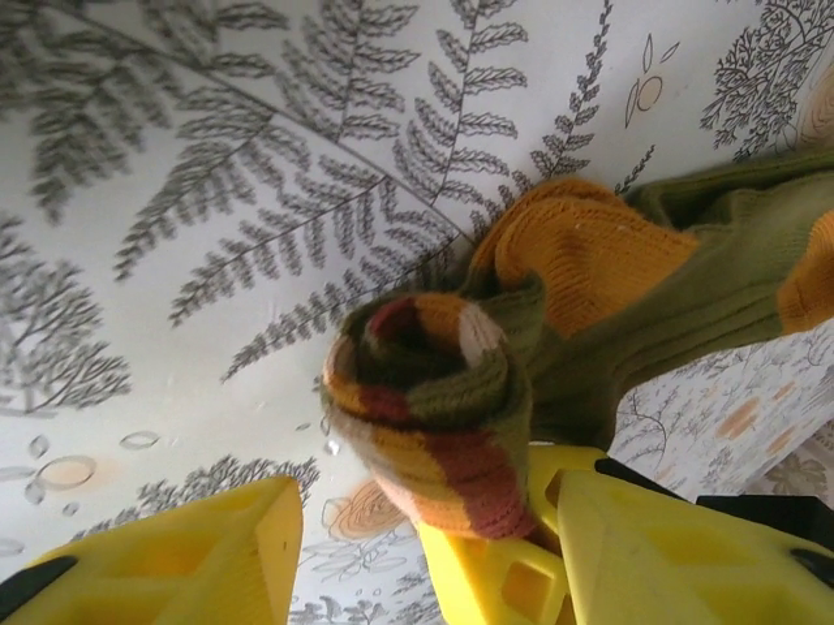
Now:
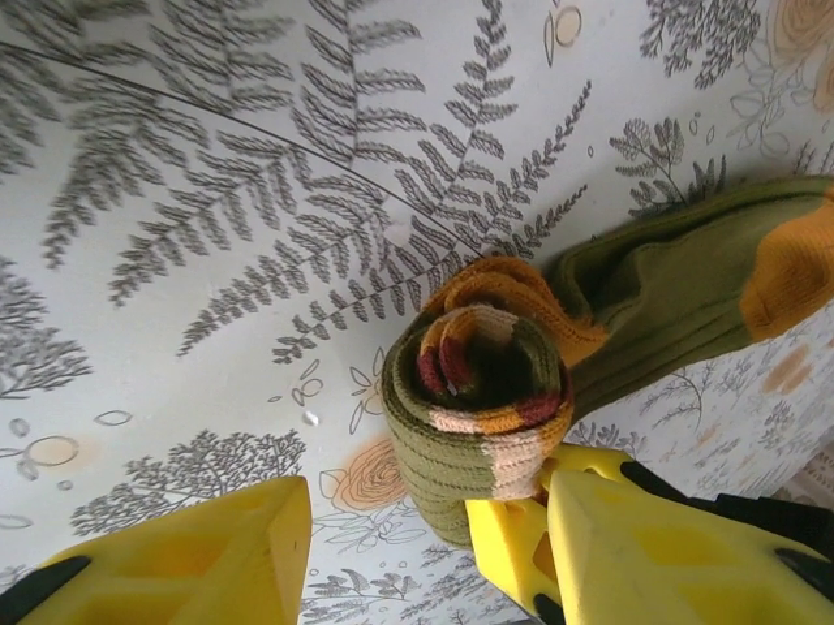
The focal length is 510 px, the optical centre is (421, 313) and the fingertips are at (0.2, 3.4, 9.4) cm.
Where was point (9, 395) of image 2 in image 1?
[38, 411]
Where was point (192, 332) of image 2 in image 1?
[242, 356]
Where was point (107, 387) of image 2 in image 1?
[142, 407]
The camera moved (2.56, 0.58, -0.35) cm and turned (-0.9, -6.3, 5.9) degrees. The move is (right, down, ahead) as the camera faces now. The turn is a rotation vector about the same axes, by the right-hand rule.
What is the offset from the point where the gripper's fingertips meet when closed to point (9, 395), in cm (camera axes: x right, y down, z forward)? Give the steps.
Same point in image 1: (38, 411)
Lens distortion: small
Without the rotation = (38, 411) rotated by (0.9, 6.3, -5.9) degrees = (131, 429)
Parallax in x = 131 − 9 = 122 px
Pixels from centre = 131 − 421 = -290 px
Depth = (focal length × move right − pixels from centre × move ahead) ÷ parallax = (510 × 2.56 − (-290) × (-0.35)) ÷ 122 = (1305.6 − 101.5) ÷ 122 = 1204.1 ÷ 122 = 9.9 cm
Right of the camera = (x − centre x) × depth ÷ focal length = (9 − 421) × 9.9 ÷ 510 = -8.0 cm
Down from the camera = (y − centre y) × depth ÷ focal length = (395 − 313) × 9.9 ÷ 510 = 1.6 cm
From the fingertips = (right, down, depth) − fingertips = (-8.0, 1.6, 9.9) − (0.2, 3.4, 9.4) = (-8.2, -1.8, 0.5) cm
If I closed now, would that point be between the fingertips? no
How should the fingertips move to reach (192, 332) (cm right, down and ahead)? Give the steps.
Same point in image 1: (242, 356)
Lens distortion: small
Without the rotation = (242, 356) rotated by (0.9, 6.3, -5.9) degrees = (308, 361)
Parallax in x = 308 − 192 = 116 px
Pixels from centre = 308 − 421 = -113 px
Depth = (focal length × move right − pixels from centre × move ahead) ÷ parallax = (510 × 2.56 − (-113) × (-0.35)) ÷ 116 = (1305.6 − 39.55) ÷ 116 = 1266.05 ÷ 116 = 10.9 cm
Right of the camera = (x − centre x) × depth ÷ focal length = (192 − 421) × 10.9 ÷ 510 = -4.9 cm
Down from the camera = (y − centre y) × depth ÷ focal length = (332 − 313) × 10.9 ÷ 510 = 0.4 cm
From the fingertips = (right, down, depth) − fingertips = (-4.9, 0.4, 10.9) − (0.2, 3.4, 9.4) = (-5.1, -3.0, 1.5) cm
If I closed now, would that point be between the fingertips? no
